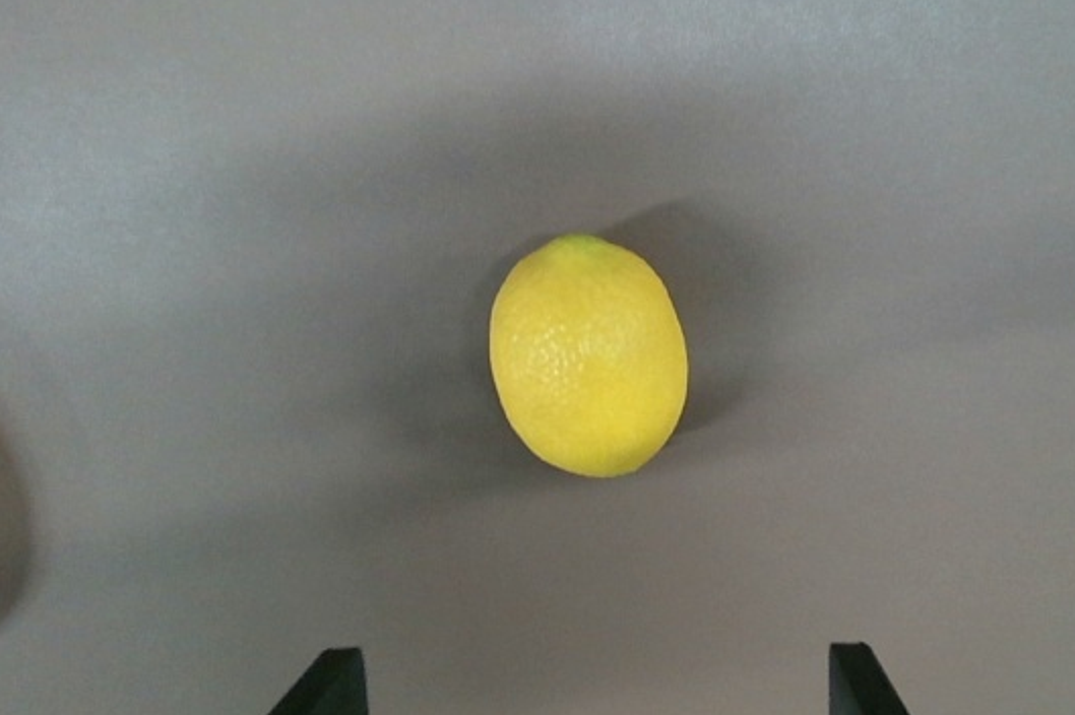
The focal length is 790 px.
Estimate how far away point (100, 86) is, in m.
0.273
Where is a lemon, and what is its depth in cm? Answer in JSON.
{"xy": [586, 330], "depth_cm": 23.9}
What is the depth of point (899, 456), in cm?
31.1
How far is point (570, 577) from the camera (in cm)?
33.6
